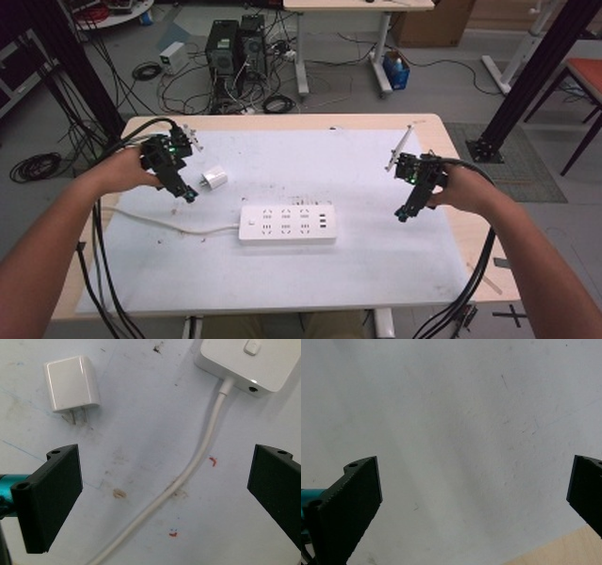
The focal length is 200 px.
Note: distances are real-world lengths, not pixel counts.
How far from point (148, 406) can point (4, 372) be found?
0.553 feet

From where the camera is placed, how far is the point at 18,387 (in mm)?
229

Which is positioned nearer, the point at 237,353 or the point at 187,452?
the point at 237,353

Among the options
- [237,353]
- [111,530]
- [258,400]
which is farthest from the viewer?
[111,530]

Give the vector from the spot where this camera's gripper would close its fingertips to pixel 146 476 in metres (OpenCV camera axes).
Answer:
(-0.012, 0.021, 0.120)

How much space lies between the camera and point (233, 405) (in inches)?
8.75

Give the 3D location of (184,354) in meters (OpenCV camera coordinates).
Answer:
(0.037, -0.104, 0.219)

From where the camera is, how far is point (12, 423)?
233 mm

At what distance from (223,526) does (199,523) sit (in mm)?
27

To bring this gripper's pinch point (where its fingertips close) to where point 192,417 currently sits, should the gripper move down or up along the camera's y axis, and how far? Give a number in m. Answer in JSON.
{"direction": "up", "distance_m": 0.045}

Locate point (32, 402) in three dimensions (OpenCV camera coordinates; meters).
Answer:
(-0.135, -0.056, 0.230)

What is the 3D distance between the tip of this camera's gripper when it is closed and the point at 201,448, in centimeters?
11.9

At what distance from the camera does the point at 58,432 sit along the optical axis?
232 millimetres

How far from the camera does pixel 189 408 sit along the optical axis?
224 millimetres

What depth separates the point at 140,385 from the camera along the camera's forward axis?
224 millimetres

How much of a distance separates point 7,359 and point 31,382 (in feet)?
0.119

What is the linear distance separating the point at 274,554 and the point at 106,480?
0.694 feet

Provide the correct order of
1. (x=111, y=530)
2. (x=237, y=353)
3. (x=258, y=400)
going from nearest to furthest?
1. (x=237, y=353)
2. (x=258, y=400)
3. (x=111, y=530)

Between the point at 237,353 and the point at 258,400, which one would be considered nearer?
the point at 237,353

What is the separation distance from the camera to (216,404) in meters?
0.211

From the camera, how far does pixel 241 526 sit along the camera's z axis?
23.5 centimetres

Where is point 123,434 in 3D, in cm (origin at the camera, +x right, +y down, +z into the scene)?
(-3.0, -2.0, 23.0)

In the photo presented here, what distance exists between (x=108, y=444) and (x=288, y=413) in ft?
0.653

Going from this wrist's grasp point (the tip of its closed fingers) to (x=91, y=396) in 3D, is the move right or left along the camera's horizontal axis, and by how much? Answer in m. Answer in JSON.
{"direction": "left", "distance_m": 0.066}

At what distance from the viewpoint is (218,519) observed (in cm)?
23.5

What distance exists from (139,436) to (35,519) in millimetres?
169
